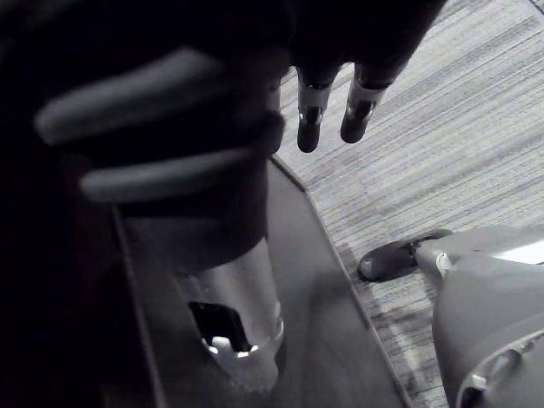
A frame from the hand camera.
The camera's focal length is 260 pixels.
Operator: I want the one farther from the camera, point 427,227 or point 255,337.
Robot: Farther: point 427,227
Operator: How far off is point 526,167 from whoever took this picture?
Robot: It's roughly 20.0 inches from the lens.
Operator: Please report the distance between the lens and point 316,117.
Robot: Approximately 6.2 inches.
